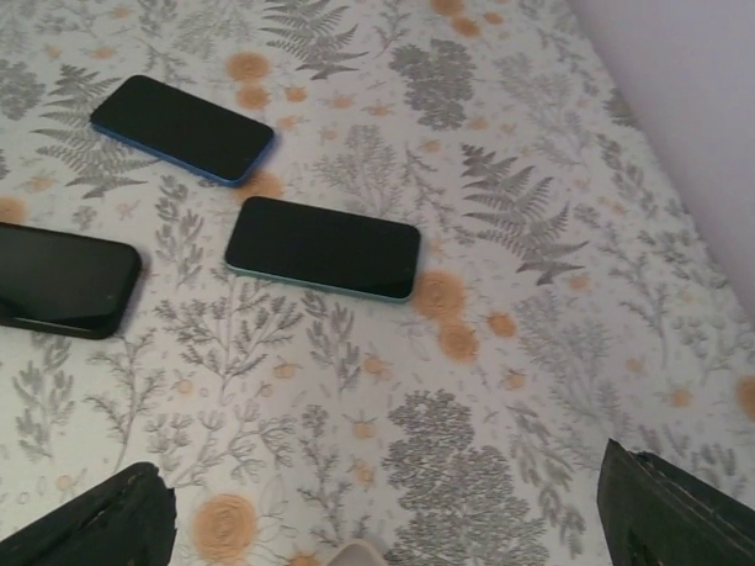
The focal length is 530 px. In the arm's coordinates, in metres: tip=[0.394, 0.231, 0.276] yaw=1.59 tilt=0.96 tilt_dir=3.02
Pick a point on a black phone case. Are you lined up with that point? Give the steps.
Black phone case: pixel (20, 323)
Going straight down, the gripper lands at: (321, 558)
Error right in the image ≈ -0.216 m
Error up in the image ≈ 0.140 m
Image right, in the arm's axes = (cos(yaw), sin(yaw)) = (cos(1.59), sin(1.59)) = (-0.019, 1.000)
Image up, in the arm's axes = (-sin(yaw), cos(yaw)) = (-1.000, -0.019)
Move = error right * image right + error up * image up = -0.216 * (-0.019, 1.000) + 0.140 * (-1.000, -0.019) = (-0.136, -0.219) m
Target = tip + move = (0.394, 0.231) + (-0.136, -0.219) = (0.258, 0.012) m
Length of the move = sqrt((-0.136)^2 + (-0.219)^2) = 0.258 m
Lined up (within 0.02 m)? 0.258 >= 0.02, so no
